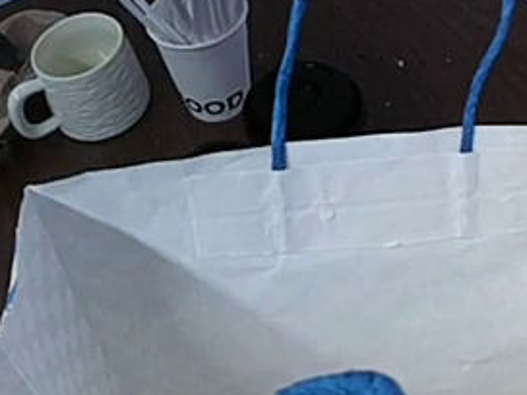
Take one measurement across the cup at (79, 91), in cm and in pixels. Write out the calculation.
True size: about 12.1 cm
Edges: (79, 14), (79, 140)
Size in the image = 140 - 14 = 126 px
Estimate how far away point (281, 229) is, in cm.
25.7
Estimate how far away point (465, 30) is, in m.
0.644
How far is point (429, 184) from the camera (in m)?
0.237
